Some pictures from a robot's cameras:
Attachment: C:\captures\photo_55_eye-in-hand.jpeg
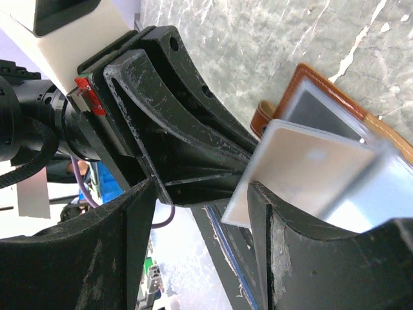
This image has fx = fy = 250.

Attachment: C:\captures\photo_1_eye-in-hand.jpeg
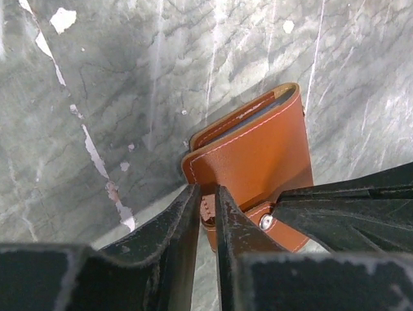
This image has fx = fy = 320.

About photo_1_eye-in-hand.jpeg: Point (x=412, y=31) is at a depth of 24.8cm.
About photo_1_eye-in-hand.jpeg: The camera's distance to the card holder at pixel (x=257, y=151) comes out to 15.7cm.
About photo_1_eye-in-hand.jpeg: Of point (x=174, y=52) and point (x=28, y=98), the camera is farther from point (x=174, y=52).
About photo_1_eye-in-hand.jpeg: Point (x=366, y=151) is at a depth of 26.4cm.
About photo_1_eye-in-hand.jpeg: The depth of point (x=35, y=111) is 11.2cm.
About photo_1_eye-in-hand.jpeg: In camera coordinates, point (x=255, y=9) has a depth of 15.2cm.
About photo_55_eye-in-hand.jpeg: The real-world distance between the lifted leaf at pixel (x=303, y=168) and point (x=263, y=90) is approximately 10.0cm.
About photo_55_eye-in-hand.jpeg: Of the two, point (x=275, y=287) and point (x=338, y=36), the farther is point (x=338, y=36).
